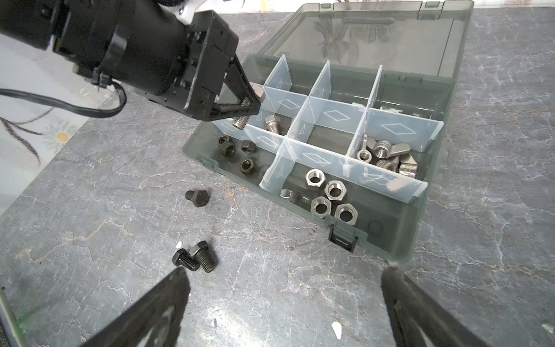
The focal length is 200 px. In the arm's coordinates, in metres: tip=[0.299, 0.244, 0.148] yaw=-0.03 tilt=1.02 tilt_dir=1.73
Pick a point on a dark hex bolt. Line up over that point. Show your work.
Dark hex bolt: pixel (199, 197)
Going straight down, the gripper lands at: (319, 287)
Error right in the image ≈ -0.159 m
Error up in the image ≈ 0.104 m
Image right, in the arm's axes = (cos(yaw), sin(yaw)) = (cos(-0.03), sin(-0.03)) = (1.000, -0.030)
Image up, in the arm's axes = (-sin(yaw), cos(yaw)) = (0.030, 1.000)
Move = error right × image right + error up × image up = -0.159 × (1.000, -0.030) + 0.104 × (0.030, 1.000) = (-0.156, 0.109) m
Target = tip + move = (0.299, 0.244) + (-0.156, 0.109) = (0.143, 0.353) m
Distance to move = √((-0.156)² + 0.109²) = 0.190 m
Lined up to begin with (within 0.02 m)? 0.190 ≥ 0.02, so no
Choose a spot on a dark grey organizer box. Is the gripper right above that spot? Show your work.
Dark grey organizer box: pixel (347, 87)
Going straight down, the gripper lands at: (319, 287)
Error right in the image ≈ 0.066 m
Error up in the image ≈ 0.241 m
Image right, in the arm's axes = (cos(yaw), sin(yaw)) = (cos(-0.03), sin(-0.03)) = (1.000, -0.030)
Image up, in the arm's axes = (-sin(yaw), cos(yaw)) = (0.030, 1.000)
Move = error right × image right + error up × image up = 0.066 × (1.000, -0.030) + 0.241 × (0.030, 1.000) = (0.073, 0.239) m
Target = tip + move = (0.299, 0.244) + (0.073, 0.239) = (0.372, 0.483) m
Distance to move = √(0.073² + 0.239²) = 0.250 m
Lined up (within 0.02 m)? 0.250 ≥ 0.02, so no
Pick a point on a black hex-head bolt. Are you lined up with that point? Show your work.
Black hex-head bolt: pixel (199, 252)
Going straight down, the gripper lands at: (319, 287)
Error right in the image ≈ -0.143 m
Error up in the image ≈ 0.035 m
Image right, in the arm's axes = (cos(yaw), sin(yaw)) = (cos(-0.03), sin(-0.03)) = (1.000, -0.030)
Image up, in the arm's axes = (-sin(yaw), cos(yaw)) = (0.030, 1.000)
Move = error right × image right + error up × image up = -0.143 × (1.000, -0.030) + 0.035 × (0.030, 1.000) = (-0.142, 0.039) m
Target = tip + move = (0.299, 0.244) + (-0.142, 0.039) = (0.157, 0.283) m
Distance to move = √((-0.142)² + 0.039²) = 0.147 m
Lined up (within 0.02 m)? 0.147 ≥ 0.02, so no
